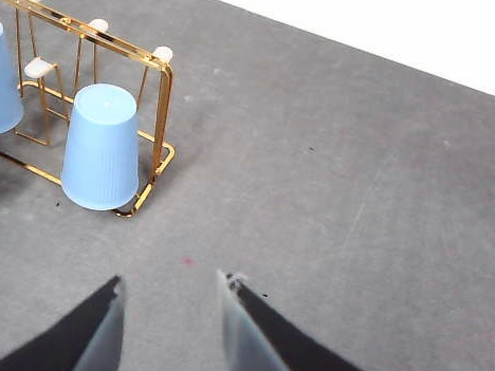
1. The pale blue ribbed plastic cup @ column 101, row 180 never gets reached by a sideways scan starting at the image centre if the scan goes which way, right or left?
Right.
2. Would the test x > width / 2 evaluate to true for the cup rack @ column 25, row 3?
No.
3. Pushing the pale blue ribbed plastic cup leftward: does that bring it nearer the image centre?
No.
